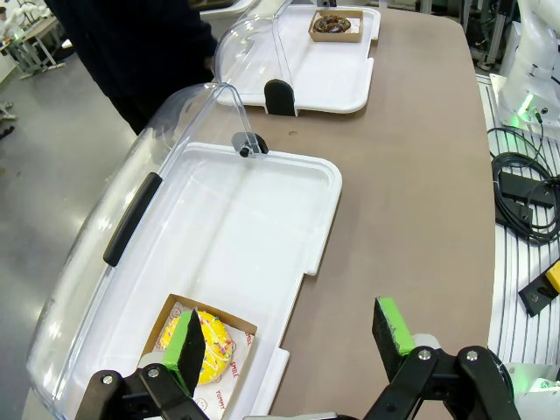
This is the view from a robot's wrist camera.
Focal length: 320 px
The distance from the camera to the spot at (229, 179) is 0.508 meters.
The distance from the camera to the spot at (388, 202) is 0.448 meters.
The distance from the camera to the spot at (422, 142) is 0.494 meters.
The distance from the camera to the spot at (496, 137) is 0.647 meters.
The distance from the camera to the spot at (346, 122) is 0.541 meters.
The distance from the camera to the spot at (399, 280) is 0.388 meters.
